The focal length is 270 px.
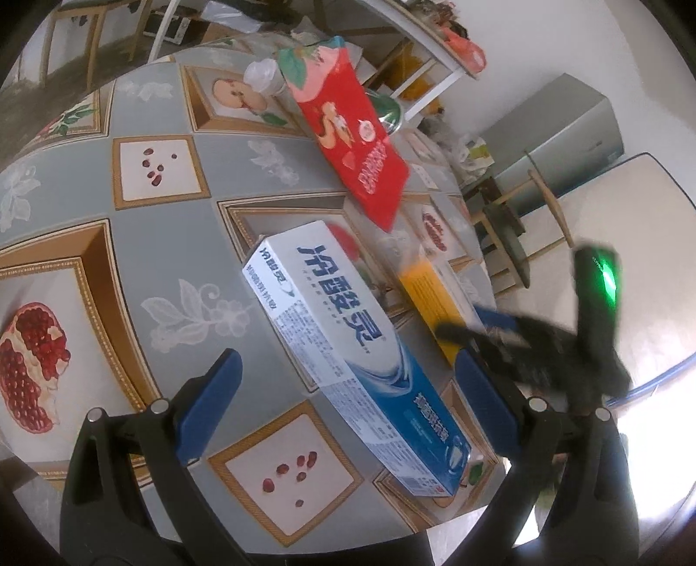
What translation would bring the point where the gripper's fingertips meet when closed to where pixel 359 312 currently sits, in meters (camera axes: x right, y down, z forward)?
(0.006, -0.016, 0.016)

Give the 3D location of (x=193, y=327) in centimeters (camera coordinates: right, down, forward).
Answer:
(-7.9, 2.5, 11.7)

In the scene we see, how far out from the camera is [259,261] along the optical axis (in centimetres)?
13.6

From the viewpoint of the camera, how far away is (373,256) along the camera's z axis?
0.774 feet

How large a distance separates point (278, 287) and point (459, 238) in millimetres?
342

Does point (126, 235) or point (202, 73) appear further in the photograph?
point (202, 73)

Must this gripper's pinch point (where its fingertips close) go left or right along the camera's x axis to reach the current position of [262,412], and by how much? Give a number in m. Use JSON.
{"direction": "left", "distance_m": 0.045}

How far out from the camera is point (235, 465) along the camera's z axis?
0.097 metres

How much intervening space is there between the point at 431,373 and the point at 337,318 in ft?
0.424

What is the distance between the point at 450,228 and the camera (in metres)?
0.394

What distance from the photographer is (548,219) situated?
1519mm

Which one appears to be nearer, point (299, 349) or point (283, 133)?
point (299, 349)

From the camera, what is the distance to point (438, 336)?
204 millimetres

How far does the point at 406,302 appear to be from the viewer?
0.777ft

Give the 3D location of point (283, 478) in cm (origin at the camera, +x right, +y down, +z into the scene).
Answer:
(-3.5, 10.5, 10.7)

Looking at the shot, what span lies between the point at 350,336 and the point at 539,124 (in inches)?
87.13

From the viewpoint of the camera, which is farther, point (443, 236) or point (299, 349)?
point (443, 236)

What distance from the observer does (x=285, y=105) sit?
0.266m

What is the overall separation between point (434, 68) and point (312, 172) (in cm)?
209.6

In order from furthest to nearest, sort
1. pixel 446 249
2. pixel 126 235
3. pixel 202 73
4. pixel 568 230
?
pixel 568 230 > pixel 446 249 > pixel 202 73 > pixel 126 235

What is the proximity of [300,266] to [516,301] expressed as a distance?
1.772m

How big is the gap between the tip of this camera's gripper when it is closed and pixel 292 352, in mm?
38

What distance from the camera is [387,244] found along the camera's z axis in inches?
10.21

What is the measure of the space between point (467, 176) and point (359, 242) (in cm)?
167.6

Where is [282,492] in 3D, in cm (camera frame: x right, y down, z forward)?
(-3.5, 11.2, 10.2)

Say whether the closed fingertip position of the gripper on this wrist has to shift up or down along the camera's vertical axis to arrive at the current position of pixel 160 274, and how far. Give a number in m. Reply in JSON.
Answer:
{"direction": "up", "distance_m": 0.036}

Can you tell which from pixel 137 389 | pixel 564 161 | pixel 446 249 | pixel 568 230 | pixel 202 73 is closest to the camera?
pixel 137 389
